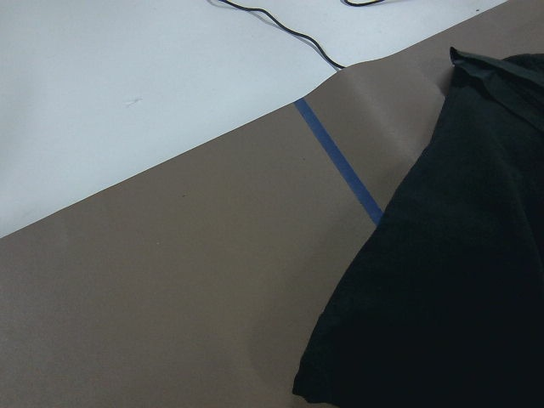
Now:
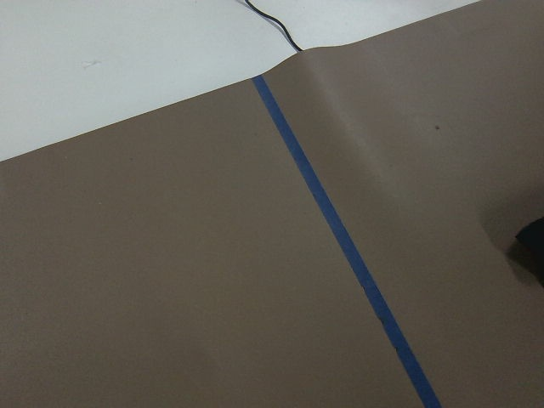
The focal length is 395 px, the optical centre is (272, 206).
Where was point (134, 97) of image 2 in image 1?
[177, 130]
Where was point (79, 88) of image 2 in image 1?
[124, 127]
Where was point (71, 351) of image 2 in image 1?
[145, 395]
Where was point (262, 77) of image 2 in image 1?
[304, 100]
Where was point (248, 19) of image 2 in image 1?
[280, 40]
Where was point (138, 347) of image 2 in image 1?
[210, 388]
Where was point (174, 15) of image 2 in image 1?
[207, 45]
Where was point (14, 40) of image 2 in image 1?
[59, 87]
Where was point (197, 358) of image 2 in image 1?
[270, 397]
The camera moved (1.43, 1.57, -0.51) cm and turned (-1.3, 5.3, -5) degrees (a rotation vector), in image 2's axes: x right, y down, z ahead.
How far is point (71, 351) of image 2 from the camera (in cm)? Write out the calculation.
In image 1: (145, 395)
Lens distortion: small
Corrected for the turn = (145, 395) rotated by (1.3, -5.3, 5) degrees = (89, 377)
Parallax in y = 377 - 351 = 26 px
Pixels from centre = 377 - 206 = 171 px
Depth = (focal length · move down - pixels from centre · move ahead) / parallax = (395 · 1.57 - 171 · (-0.51)) / 26 = (620.15 - (-87.21)) / 26 = 707.36 / 26 = 27.2 cm
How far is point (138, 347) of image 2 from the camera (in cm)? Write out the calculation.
In image 1: (210, 388)
Lens distortion: small
Corrected for the turn = (210, 388) rotated by (1.3, -5.3, 5) degrees = (157, 373)
Parallax in y = 373 - 347 = 26 px
Pixels from centre = 373 - 206 = 167 px
Depth = (focal length · move down - pixels from centre · move ahead) / parallax = (395 · 1.57 - 167 · (-0.51)) / 26 = (620.15 - (-85.17)) / 26 = 705.32 / 26 = 27.1 cm
